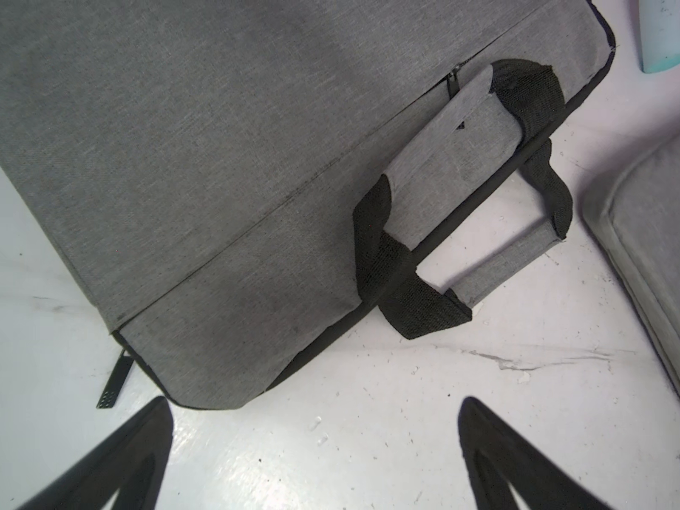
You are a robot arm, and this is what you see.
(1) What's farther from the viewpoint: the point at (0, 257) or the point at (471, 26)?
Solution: point at (471, 26)
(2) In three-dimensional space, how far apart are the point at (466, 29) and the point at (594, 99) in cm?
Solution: 16.3
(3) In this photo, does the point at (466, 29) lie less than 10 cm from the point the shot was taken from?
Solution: Nope
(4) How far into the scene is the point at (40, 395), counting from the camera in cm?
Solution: 14.2
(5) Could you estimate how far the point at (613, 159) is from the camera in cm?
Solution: 25.8
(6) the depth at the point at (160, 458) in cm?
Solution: 8.2
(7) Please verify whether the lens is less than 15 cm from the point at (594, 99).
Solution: Nope
